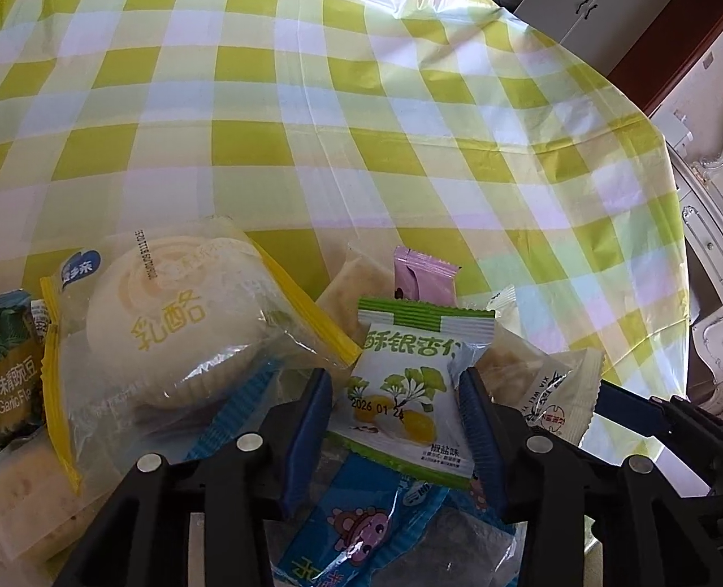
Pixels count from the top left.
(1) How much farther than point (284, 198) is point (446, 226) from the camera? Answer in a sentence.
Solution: The extra depth of point (446, 226) over point (284, 198) is 4.4 cm.
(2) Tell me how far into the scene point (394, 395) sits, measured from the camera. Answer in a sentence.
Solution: Point (394, 395) has a depth from the camera of 10.6 cm.
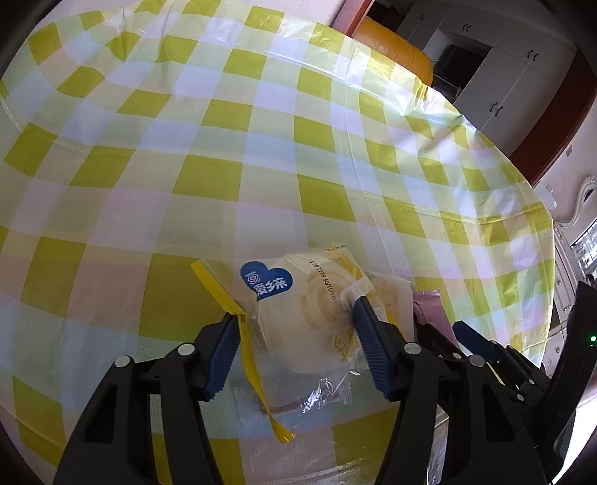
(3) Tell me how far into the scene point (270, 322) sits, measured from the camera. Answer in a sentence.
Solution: Point (270, 322) has a depth from the camera of 11.0 cm.
